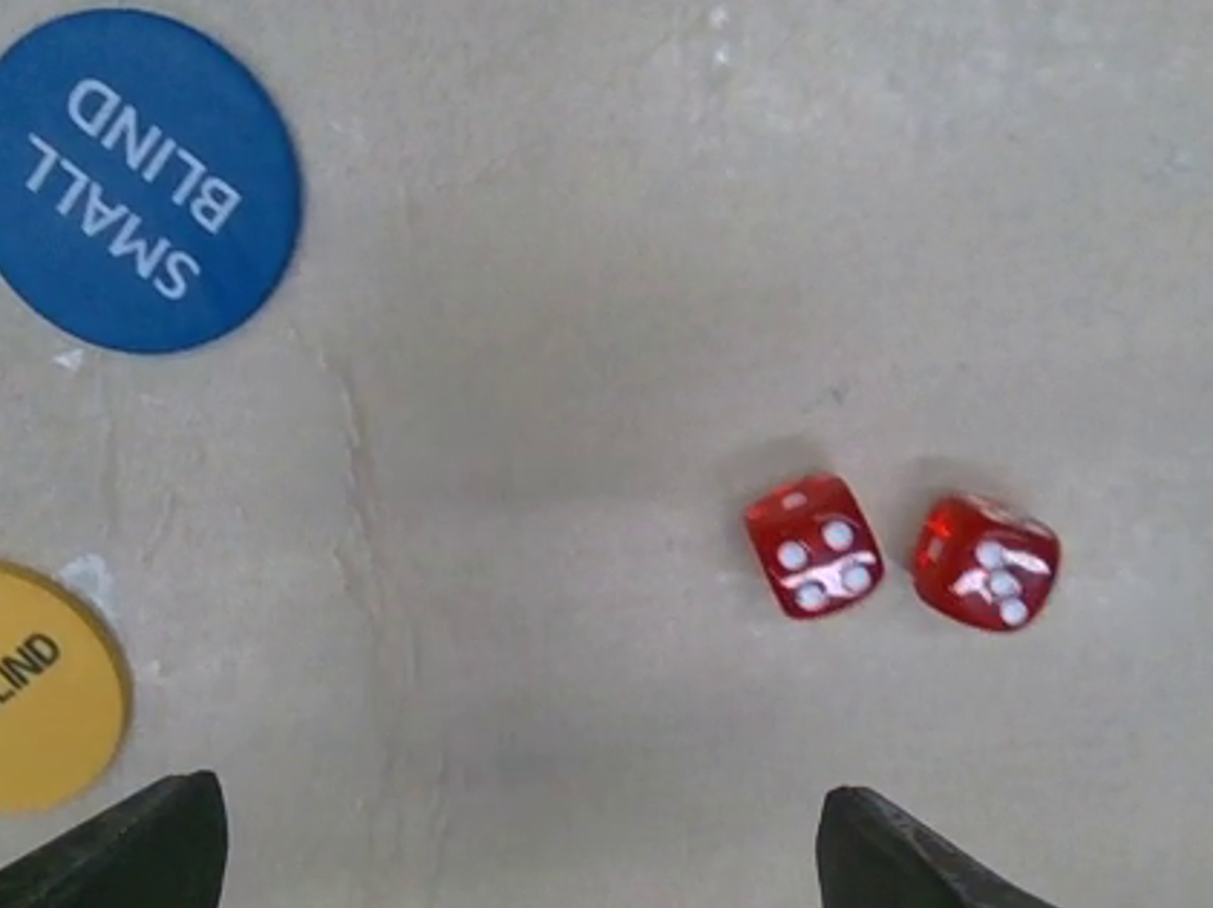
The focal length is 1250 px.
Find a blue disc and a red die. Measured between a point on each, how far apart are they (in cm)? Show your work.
Blue disc: at (128, 145), depth ~ 18.0 cm
Red die: at (822, 566), depth ~ 19.5 cm
Offset across the image ~ 12.0 cm
Depth offset = 19.5 - 18.0 = 1.5 cm
Total distance = sqrt(offset across the image**2 + depth offset**2) = sqrt(12.0**2 + 1.5**2) = 12.1 cm
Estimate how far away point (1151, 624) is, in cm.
21.8
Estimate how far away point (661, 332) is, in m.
0.196
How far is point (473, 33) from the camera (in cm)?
17.9
